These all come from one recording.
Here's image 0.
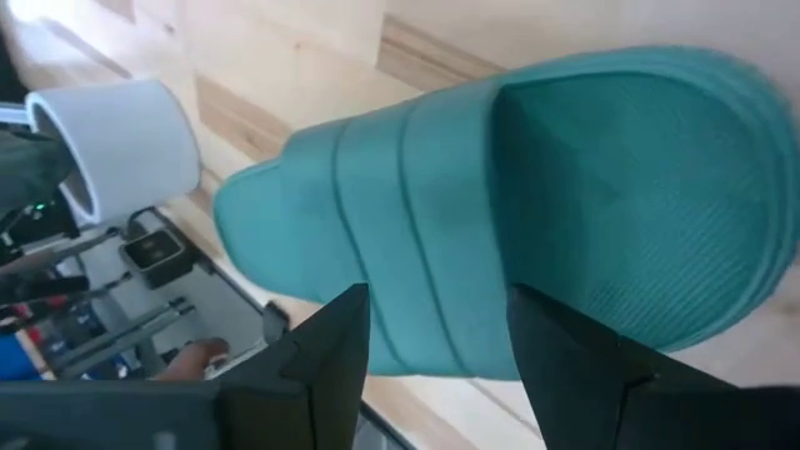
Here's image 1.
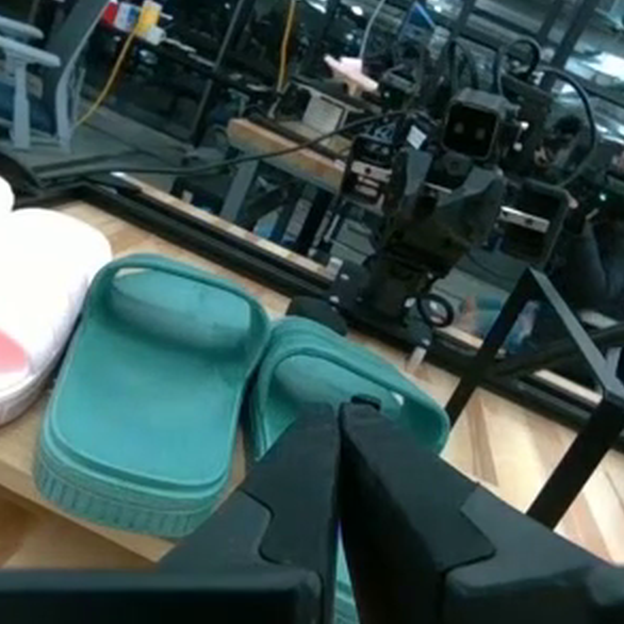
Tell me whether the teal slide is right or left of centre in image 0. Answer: right
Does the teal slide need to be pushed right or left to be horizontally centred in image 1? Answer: right
